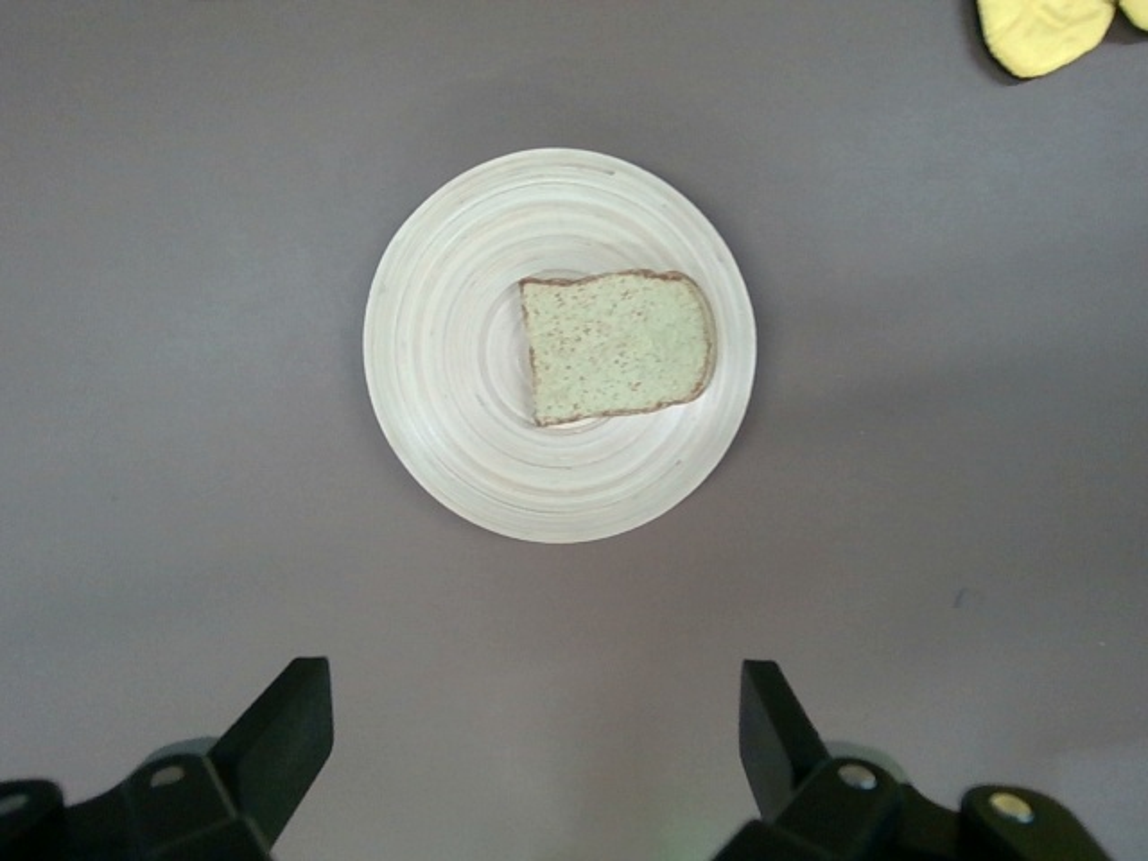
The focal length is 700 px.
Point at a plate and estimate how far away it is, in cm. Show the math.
Pixel: (551, 214)
Edges: (420, 207), (697, 485)
Size in pixels = √((697 - 420)² + (485 - 207)²) = 392 px
True size ≈ 30.4 cm
Distance = focal length × true size / size in pixels = 700 × 30.4 / 392 = 54.3 cm
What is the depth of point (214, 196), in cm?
55.6
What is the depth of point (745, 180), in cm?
54.9
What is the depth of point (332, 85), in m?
0.538
